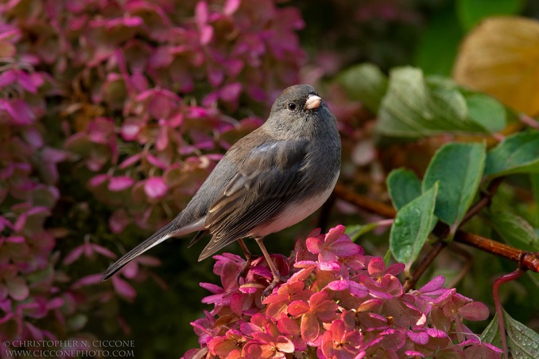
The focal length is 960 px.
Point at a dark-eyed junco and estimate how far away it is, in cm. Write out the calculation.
Pixel: (263, 180)
Endpoints: (102, 279), (334, 119)
Size in pixels = √((334 − 102)² + (279 − 119)²) = 282 px
Actual size ≈ 14.1 cm
Distance = focal length × actual size / size in pixels = 960 × 14.1 / 282 = 48.0 cm
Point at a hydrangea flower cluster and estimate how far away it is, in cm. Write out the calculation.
Pixel: (334, 309)
Endpoints: (205, 301), (488, 314)
Size in pixels = √((488 − 205)² + (314 − 301)²) = 283 px
Actual size ≈ 11.5 cm
Distance = focal length × actual size / size in pixels = 960 × 11.5 / 283 = 39.0 cm
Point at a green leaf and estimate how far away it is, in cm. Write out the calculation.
Pixel: (423, 106)
Endpoints: (383, 100), (486, 130)
Size in pixels = √((486 − 383)² + (130 − 100)²) = 107 px
Actual size ≈ 6.4 cm
Distance = focal length × actual size / size in pixels = 960 × 6.4 / 107 = 57.4 cm
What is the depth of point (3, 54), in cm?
50.8
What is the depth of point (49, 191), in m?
0.505
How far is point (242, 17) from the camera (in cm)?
55.3
